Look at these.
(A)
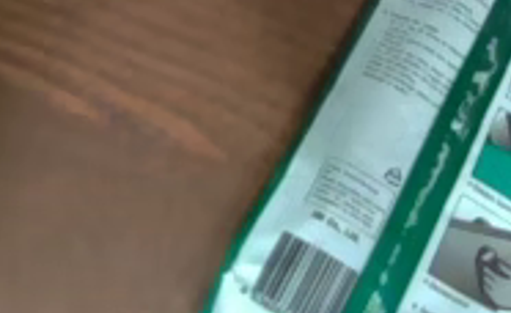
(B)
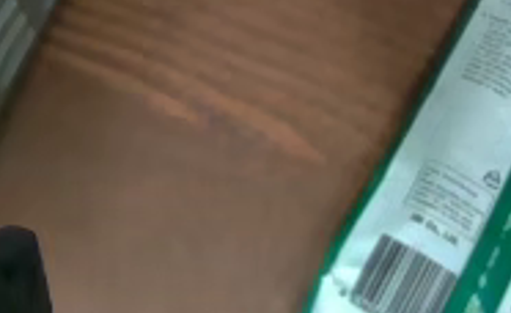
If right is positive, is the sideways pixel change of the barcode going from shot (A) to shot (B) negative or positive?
positive
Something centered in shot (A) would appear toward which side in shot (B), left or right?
right
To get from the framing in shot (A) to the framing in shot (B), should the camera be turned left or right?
left
